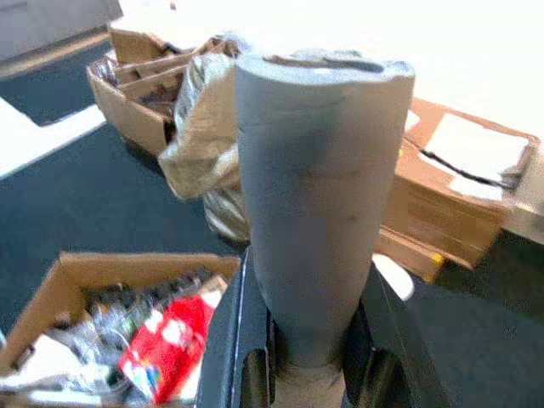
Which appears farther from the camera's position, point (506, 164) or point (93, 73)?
point (93, 73)

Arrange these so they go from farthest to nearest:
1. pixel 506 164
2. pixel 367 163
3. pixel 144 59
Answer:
pixel 144 59 > pixel 506 164 > pixel 367 163

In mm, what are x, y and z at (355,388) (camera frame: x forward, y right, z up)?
(75, 18, -40)

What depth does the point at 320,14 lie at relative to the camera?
998 mm

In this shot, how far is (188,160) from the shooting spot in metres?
0.800

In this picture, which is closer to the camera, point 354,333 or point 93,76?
point 354,333

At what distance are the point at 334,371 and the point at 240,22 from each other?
1.167 metres

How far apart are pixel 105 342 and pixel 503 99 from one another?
3.559 ft

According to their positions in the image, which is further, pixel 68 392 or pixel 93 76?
pixel 93 76

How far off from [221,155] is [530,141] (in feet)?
2.449

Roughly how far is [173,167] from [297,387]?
0.789 metres

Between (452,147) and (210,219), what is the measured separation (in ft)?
2.301

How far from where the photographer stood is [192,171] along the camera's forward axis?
82.2 cm

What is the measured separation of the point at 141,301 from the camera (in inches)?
32.67

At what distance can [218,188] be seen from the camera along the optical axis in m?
0.803

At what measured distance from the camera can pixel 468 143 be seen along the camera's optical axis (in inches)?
34.64

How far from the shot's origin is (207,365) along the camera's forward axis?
6.6cm

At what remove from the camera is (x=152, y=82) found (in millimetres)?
1073

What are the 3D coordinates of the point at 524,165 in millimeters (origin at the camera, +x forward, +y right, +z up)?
(810, 594, 84)

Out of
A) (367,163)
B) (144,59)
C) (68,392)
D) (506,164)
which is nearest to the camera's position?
(367,163)

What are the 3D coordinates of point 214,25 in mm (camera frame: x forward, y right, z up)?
(1086, -179, 554)

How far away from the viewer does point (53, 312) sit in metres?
0.806

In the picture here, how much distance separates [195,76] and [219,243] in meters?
0.490
